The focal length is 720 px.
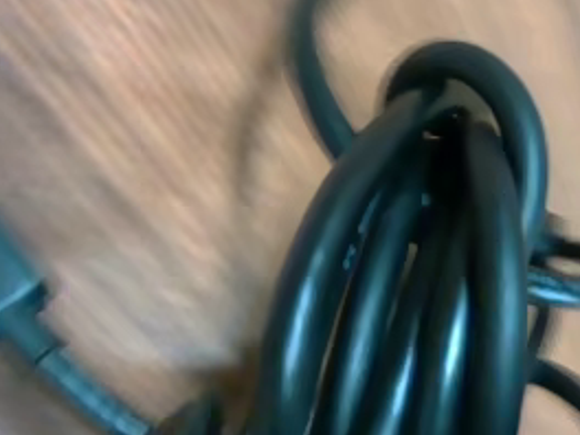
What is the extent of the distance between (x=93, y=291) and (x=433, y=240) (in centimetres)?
7.4

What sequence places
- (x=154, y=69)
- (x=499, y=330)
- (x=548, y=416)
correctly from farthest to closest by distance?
(x=548, y=416)
(x=154, y=69)
(x=499, y=330)

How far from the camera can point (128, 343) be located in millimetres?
147

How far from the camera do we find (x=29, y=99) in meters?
0.132

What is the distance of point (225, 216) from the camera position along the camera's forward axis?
0.516 feet

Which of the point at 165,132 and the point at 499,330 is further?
the point at 165,132

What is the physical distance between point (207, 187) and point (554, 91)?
0.451 feet

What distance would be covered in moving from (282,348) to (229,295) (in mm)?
75

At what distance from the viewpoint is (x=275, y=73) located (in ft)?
0.533

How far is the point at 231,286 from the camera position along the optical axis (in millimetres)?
160

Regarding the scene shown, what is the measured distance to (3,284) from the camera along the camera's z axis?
12.4cm

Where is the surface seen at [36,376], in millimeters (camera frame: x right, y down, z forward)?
(-44, 28, 137)

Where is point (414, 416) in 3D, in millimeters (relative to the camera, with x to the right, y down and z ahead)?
(15, 24, 85)

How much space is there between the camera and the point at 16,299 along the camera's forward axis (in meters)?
0.125

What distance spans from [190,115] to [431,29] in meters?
0.079

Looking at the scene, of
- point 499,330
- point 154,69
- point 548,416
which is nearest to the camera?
point 499,330

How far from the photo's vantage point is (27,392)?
0.447ft

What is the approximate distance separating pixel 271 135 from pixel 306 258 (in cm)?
8.0

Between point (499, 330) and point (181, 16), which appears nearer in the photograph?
point (499, 330)

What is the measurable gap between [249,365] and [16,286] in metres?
0.057

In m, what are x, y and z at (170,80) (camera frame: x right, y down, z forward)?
(-0.023, -0.028, 0.148)

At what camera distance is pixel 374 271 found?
90 millimetres

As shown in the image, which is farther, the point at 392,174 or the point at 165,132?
the point at 165,132
